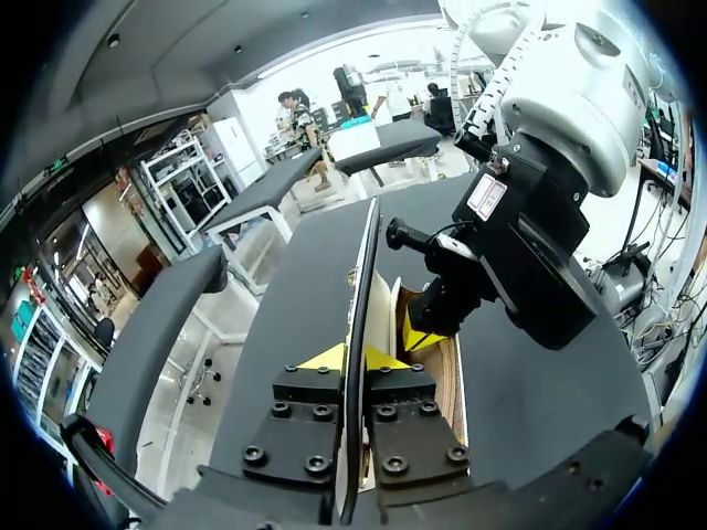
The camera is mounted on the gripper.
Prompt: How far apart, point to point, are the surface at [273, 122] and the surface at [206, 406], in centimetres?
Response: Around 540.8 centimetres.

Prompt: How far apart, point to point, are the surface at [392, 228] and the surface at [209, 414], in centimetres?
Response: Around 171.0 centimetres.

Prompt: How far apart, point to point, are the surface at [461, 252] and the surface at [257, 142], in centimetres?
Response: Around 535.2 centimetres.

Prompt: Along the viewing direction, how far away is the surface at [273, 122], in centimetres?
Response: The surface at [273, 122] sits about 442.9 centimetres away.

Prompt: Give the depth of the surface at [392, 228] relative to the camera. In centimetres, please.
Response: Roughly 13.8 centimetres.

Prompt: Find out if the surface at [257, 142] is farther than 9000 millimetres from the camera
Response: No.

